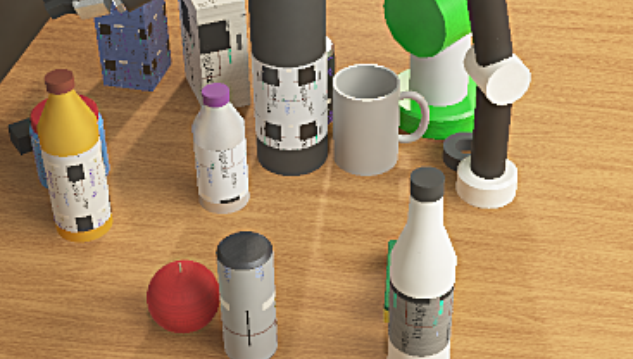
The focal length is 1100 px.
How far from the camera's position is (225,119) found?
1213 mm

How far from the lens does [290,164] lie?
4.339 ft

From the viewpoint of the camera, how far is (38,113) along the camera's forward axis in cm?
128.2

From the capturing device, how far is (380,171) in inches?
52.44

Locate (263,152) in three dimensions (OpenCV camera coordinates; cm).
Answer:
(-6.5, -3.3, 133.2)

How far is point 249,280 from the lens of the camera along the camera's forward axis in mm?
1023

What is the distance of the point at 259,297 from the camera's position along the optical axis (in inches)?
40.97

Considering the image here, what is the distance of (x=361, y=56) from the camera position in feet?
5.079

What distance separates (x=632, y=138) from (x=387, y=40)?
38.7cm

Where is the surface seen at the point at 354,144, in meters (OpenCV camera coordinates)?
(0.045, -0.042, 1.306)

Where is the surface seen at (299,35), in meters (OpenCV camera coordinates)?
(-0.019, -0.160, 1.214)

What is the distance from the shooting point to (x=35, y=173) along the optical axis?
134.6 cm

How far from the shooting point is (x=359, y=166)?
1324 mm

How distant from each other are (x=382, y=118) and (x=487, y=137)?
0.129 meters
